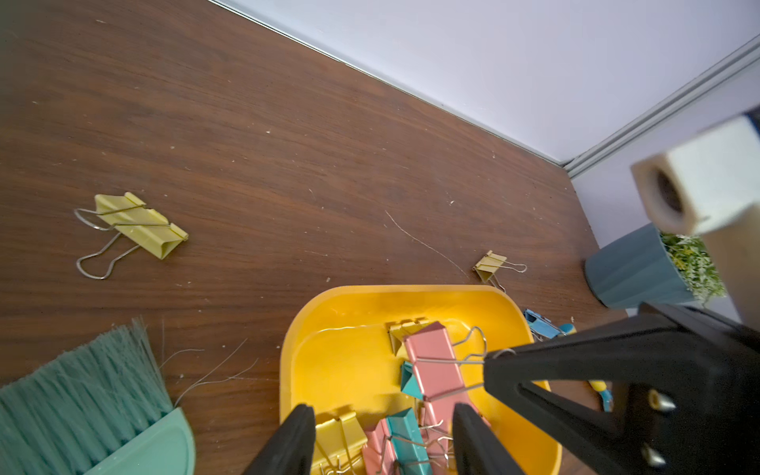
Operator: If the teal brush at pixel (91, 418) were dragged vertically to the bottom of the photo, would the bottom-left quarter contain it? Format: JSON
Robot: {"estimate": "yes"}
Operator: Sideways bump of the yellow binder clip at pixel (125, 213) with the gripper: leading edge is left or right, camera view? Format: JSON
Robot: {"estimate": "left"}
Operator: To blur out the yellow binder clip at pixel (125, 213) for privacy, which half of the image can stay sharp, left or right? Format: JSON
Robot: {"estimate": "right"}
